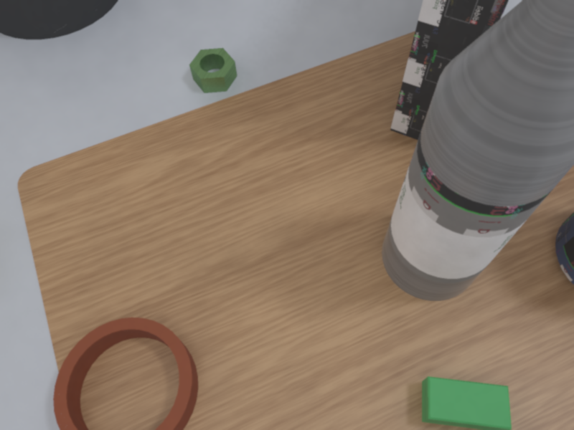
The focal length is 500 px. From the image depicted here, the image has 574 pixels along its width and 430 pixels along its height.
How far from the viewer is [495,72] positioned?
207 millimetres

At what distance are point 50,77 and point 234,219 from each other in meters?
0.26

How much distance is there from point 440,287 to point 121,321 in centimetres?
23.0

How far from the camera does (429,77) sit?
38.9cm

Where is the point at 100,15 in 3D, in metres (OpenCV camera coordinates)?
(-0.203, -0.218, 0.543)

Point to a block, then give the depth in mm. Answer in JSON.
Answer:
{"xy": [466, 404], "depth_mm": 328}

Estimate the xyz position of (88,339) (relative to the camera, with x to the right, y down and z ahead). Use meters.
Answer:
(-0.140, 0.088, 0.353)

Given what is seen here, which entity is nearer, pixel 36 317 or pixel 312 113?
pixel 36 317

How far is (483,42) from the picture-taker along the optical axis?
215 millimetres

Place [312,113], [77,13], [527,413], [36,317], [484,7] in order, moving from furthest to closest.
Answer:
[77,13], [312,113], [36,317], [527,413], [484,7]

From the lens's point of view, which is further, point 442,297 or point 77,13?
point 77,13

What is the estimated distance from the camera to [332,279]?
15.54 inches

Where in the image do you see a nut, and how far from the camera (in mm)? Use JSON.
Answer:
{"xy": [211, 63], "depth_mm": 498}

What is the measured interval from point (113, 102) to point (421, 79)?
0.957ft

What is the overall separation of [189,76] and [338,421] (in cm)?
35.0

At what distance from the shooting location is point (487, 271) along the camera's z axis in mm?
394

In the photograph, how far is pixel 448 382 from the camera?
0.34m

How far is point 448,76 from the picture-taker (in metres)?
0.23

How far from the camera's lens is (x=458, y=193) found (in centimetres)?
25.6
